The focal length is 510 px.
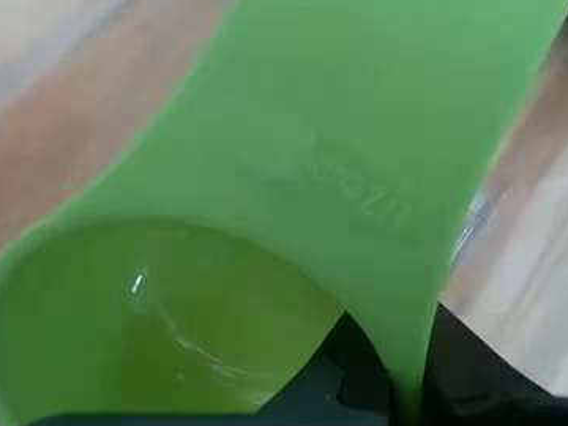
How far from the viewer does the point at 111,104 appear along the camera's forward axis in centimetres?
23.4

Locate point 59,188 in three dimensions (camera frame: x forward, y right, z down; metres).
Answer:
(0.221, -0.092, -0.010)

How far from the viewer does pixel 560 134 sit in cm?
28.4

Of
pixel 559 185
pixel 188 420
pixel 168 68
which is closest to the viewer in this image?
pixel 188 420

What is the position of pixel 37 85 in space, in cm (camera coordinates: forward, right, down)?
(22.9, -10.5, -5.4)

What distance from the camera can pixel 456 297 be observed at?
0.245m

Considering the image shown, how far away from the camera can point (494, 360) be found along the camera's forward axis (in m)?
0.071

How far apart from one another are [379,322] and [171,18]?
215mm

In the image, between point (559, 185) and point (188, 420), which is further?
point (559, 185)

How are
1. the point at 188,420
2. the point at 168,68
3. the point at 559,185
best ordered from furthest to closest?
the point at 559,185, the point at 168,68, the point at 188,420

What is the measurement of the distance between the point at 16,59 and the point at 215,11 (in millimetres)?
91

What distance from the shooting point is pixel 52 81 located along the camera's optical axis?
0.759 ft

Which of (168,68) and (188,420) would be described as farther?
(168,68)

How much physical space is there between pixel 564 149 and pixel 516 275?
0.084 meters

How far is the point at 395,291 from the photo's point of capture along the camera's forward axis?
0.255 feet

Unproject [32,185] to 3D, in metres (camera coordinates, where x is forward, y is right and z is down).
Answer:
(0.219, -0.102, -0.011)

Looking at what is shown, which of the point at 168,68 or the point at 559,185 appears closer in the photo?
the point at 168,68

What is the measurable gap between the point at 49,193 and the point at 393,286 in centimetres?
18.2

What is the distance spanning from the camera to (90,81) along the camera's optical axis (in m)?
0.235

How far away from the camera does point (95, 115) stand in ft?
0.759

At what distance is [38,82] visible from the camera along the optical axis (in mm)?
230

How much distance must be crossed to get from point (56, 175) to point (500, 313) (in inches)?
8.45

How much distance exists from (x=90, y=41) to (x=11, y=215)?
85 millimetres
